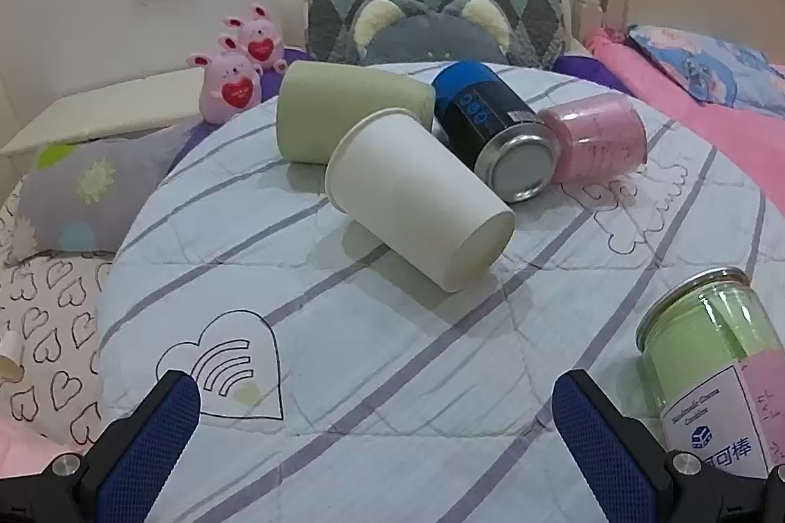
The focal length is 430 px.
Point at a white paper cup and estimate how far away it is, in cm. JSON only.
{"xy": [388, 175], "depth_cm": 20.8}
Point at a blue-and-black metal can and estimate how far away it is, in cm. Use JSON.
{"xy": [495, 134], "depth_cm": 24.1}
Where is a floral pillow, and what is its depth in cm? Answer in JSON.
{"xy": [84, 193], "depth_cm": 85.7}
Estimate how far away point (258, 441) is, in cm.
16.3
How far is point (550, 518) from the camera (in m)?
0.132
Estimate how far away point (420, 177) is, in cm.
20.3
